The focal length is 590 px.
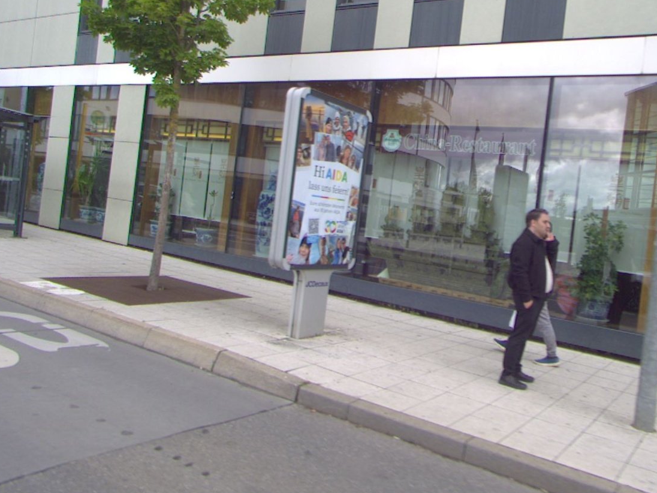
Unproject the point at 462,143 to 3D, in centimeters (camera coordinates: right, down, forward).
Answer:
(204, -151, 877)

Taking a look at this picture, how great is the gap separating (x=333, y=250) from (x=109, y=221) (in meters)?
8.69

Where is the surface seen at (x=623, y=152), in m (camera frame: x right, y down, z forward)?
(3.93, -1.20, 7.44)

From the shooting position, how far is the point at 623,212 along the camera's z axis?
7.58 metres

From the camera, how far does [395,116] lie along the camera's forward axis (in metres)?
9.56

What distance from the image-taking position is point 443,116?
9.02m

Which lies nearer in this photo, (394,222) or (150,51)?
(150,51)

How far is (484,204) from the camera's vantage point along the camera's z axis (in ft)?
29.0

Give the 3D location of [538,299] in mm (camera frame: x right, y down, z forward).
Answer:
(1983, 488, 5406)

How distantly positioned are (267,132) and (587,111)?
20.2ft

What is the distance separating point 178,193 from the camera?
43.9 ft

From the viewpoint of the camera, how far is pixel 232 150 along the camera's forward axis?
11825 mm

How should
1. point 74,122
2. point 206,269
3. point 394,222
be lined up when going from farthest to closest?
point 74,122 → point 206,269 → point 394,222

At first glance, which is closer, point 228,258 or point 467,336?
point 467,336

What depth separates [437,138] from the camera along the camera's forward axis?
29.8 ft

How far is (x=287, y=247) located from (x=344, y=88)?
4.93 meters

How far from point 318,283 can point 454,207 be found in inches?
131

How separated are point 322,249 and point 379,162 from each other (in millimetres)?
3964

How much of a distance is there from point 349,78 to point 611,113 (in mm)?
4314

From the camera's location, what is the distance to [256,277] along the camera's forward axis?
36.4ft

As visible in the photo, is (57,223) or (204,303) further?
(57,223)

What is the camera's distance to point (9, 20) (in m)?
17.0

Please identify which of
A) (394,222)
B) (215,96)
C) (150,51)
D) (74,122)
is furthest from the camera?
(74,122)
